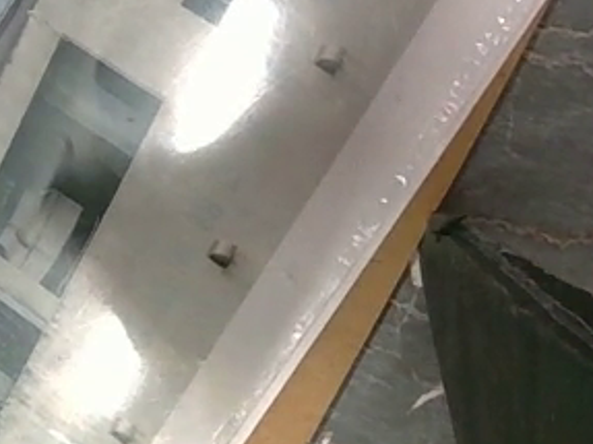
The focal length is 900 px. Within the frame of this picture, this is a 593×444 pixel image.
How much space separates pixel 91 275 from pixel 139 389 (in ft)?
0.077

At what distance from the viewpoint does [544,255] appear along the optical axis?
15.5 centimetres

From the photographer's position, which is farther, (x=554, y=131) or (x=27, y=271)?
(x=27, y=271)

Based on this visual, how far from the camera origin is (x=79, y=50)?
159 mm

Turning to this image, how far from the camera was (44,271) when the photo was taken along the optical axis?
0.558 feet

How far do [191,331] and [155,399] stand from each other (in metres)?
0.016

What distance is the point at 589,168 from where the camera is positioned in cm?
15.0

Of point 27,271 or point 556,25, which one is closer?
point 556,25

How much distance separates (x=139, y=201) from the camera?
0.163 meters

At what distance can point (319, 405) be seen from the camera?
0.167 meters

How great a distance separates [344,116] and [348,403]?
2.07 inches

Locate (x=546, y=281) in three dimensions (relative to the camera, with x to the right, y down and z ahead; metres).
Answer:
(0.030, 0.007, 0.115)

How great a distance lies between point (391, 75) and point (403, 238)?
2.8 cm

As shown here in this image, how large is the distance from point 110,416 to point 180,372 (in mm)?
18

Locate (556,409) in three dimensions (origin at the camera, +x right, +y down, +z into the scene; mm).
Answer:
(27, 19, 98)

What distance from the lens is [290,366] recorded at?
16.5 centimetres

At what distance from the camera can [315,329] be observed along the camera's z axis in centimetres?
16.3

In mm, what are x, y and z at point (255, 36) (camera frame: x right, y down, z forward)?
(-7, -32, 153)

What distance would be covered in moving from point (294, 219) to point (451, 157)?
0.029 m

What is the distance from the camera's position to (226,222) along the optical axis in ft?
0.528

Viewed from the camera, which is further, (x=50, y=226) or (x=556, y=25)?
(x=50, y=226)
